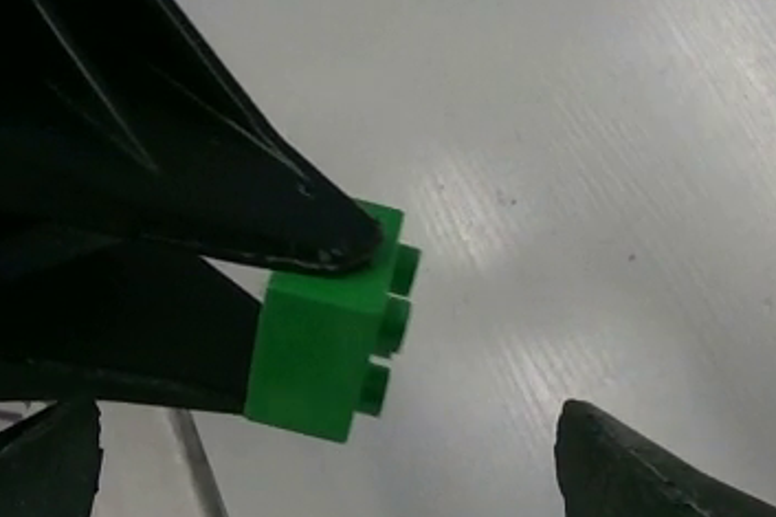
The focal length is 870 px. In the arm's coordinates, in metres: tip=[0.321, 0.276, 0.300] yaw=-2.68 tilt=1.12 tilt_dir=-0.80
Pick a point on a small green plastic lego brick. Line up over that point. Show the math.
Small green plastic lego brick: pixel (324, 326)
Going straight down, the gripper lands at: (325, 417)
Offset right in the image: about 0.008 m
Offset up in the image: about 0.014 m
Image right, in the arm's axes = (cos(yaw), sin(yaw)) = (cos(-2.68), sin(-2.68)) = (-0.895, -0.445)
Image up, in the arm's axes = (-sin(yaw), cos(yaw)) = (0.445, -0.895)
Move = offset right * image right + offset up * image up = 0.008 * (-0.895, -0.445) + 0.014 * (0.445, -0.895) = (-0.001, -0.016) m
New position = tip + move = (0.321, 0.276) + (-0.001, -0.016) = (0.320, 0.260) m
Length of the move = sqrt((-0.001)^2 + (-0.016)^2) = 0.016 m
Lined up already (within 0.02 m)? 0.016 < 0.02, so yes
